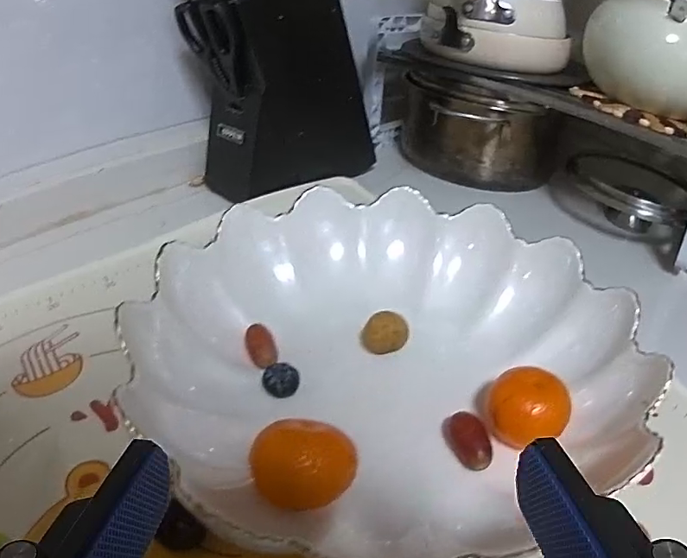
Prompt: Between the spot at 340,238 and the spot at 398,22, what's the distance? In cm, please.
Response: 35.4

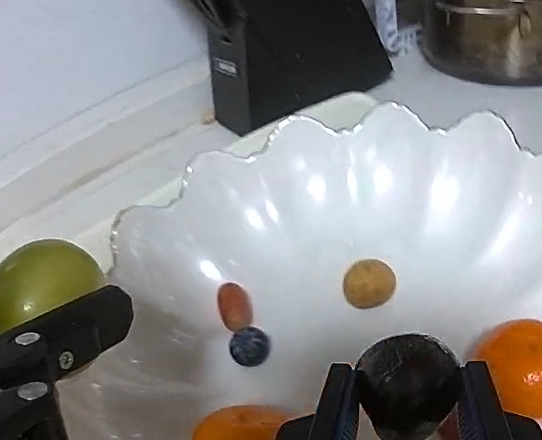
Prompt: Between the spot at 119,227 and the spot at 172,297, what's the distance? In cm, please.
Response: 4.9

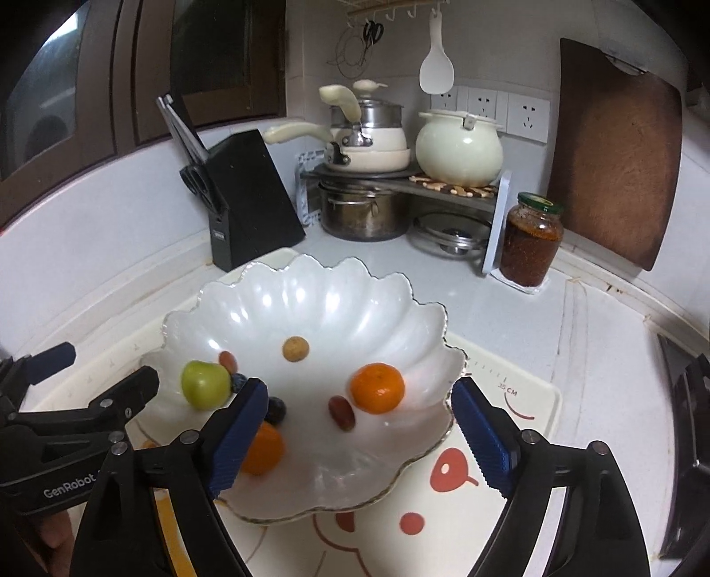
Prompt: Between the spot at 257,295 and the spot at 408,164, what's the distance? In cm, please.
Response: 38.1

